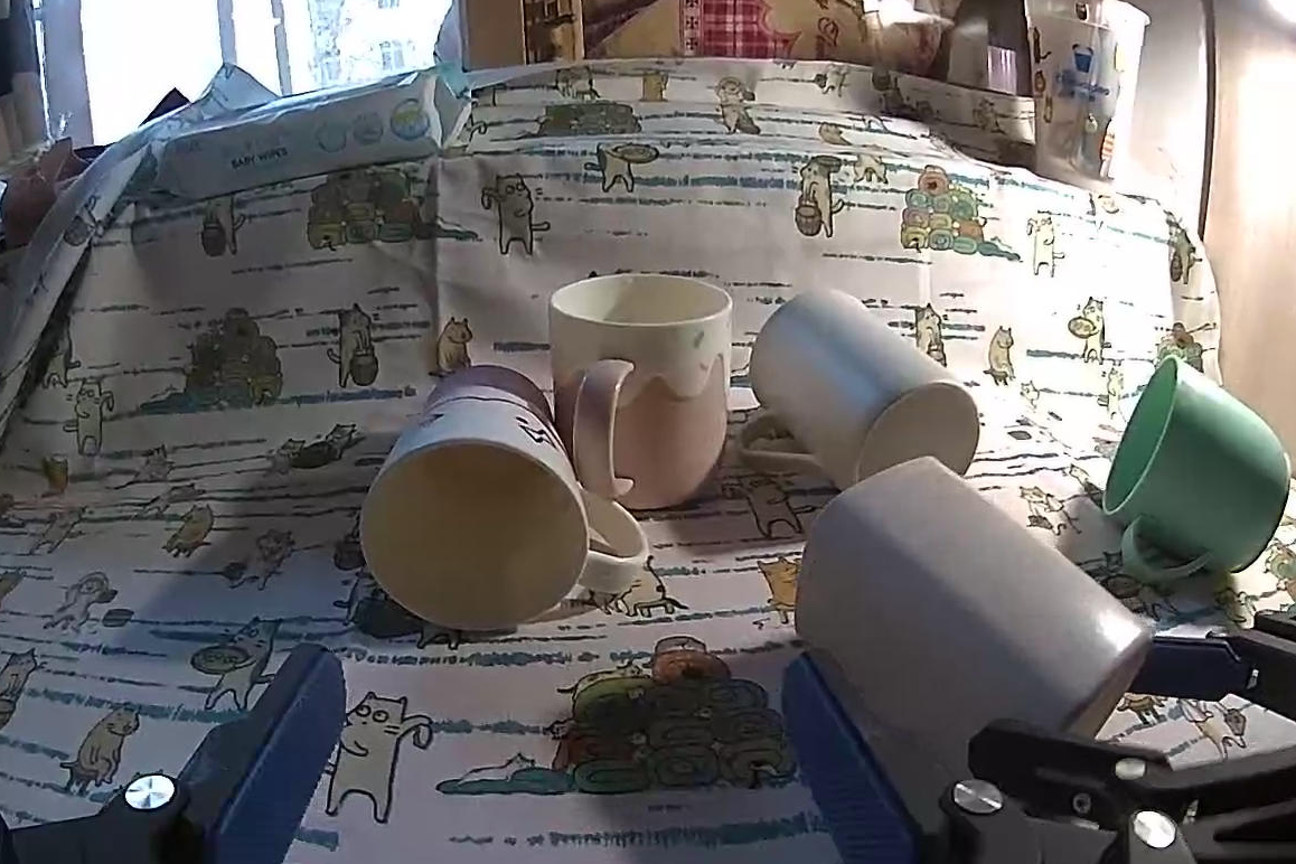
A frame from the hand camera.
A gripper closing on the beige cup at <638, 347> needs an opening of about 3.0 inches.
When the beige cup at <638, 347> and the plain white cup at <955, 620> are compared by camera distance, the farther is the beige cup.
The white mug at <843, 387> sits 11.2 inches from the camera.
